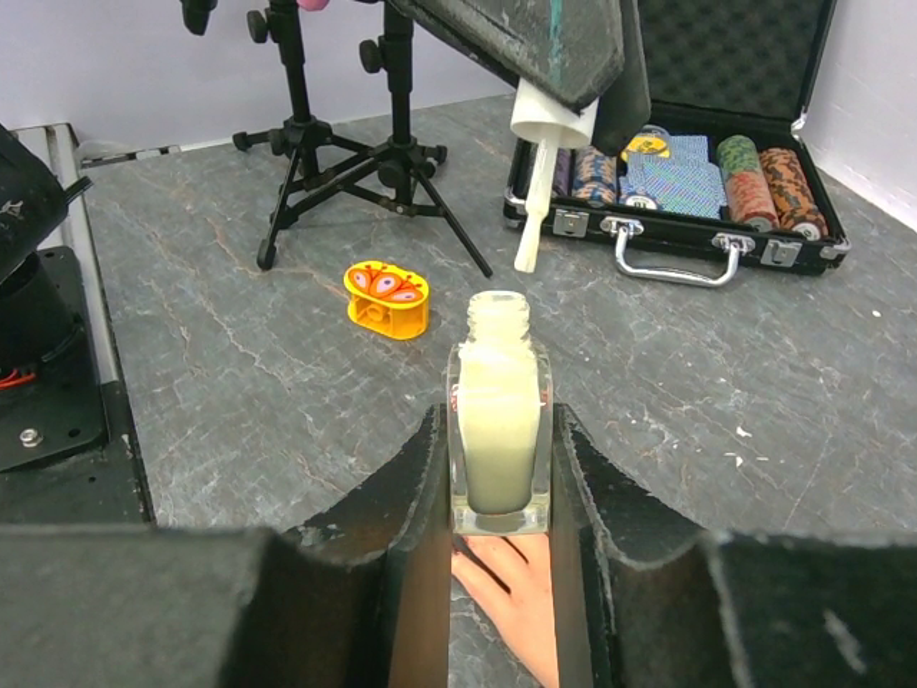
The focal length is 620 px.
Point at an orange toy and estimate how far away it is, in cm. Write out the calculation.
Position in the image: (390, 290)
Edges: (386, 264), (386, 336)
Span in pixels = 336 − 264 = 72 px
True span ≈ 5.2 cm
Depth = focal length × true span ÷ span in pixels = 620 × 5.2 ÷ 72 = 44.8 cm
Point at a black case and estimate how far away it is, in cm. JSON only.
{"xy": [731, 49], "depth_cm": 65.3}
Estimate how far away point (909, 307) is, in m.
0.534
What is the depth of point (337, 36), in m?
0.656
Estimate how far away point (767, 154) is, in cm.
62.1
